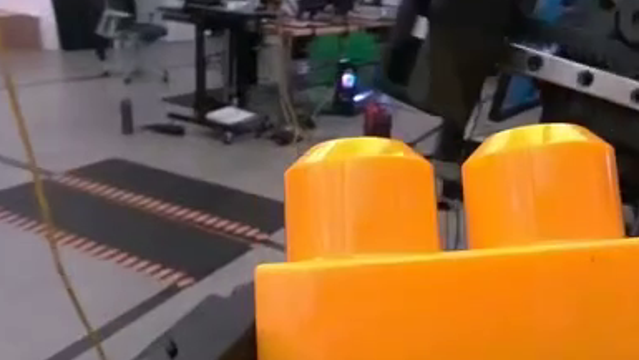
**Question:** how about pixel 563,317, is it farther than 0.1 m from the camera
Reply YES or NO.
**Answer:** NO

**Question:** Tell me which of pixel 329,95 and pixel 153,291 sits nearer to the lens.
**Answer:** pixel 153,291

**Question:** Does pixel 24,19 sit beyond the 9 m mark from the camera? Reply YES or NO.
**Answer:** NO

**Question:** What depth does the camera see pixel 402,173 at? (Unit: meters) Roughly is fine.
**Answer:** approx. 0.1 m

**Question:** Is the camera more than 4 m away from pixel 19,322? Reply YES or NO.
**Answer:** NO

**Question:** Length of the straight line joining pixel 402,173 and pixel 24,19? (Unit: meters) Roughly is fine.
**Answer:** approx. 7.0 m

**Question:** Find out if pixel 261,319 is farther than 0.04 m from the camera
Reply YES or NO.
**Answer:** YES

